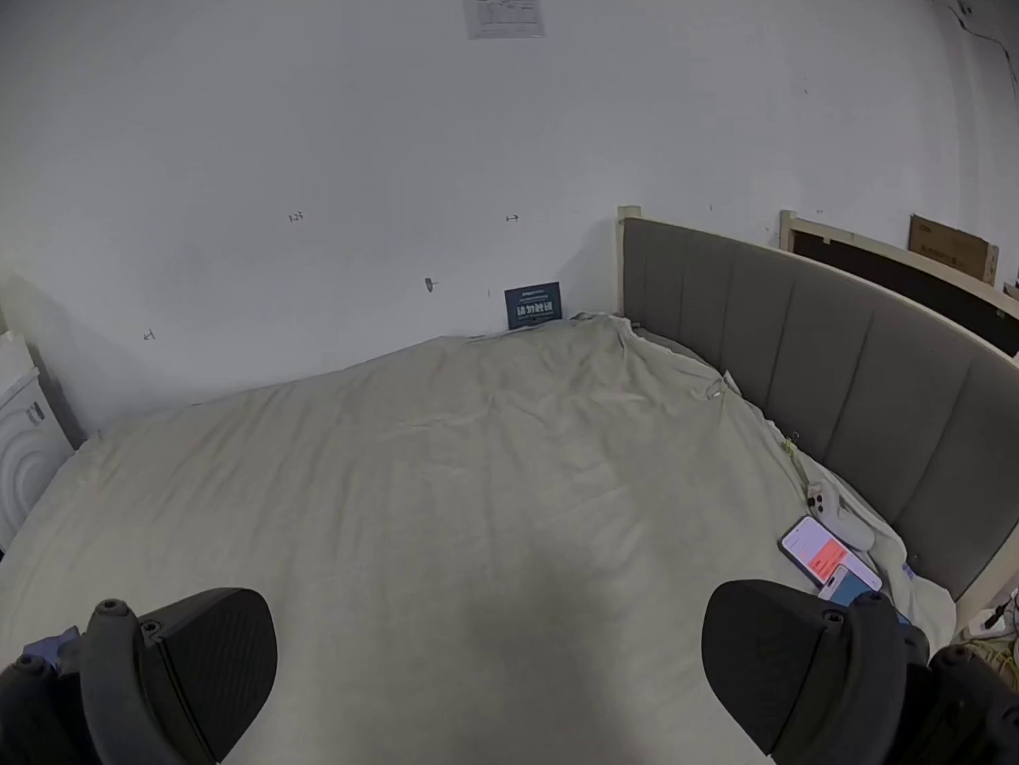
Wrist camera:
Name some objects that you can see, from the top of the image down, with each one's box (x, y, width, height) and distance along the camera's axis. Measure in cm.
- dark blue box: [504, 282, 58, 47], 119.8 cm
- smartphone: [779, 515, 81, 73], 37.7 cm

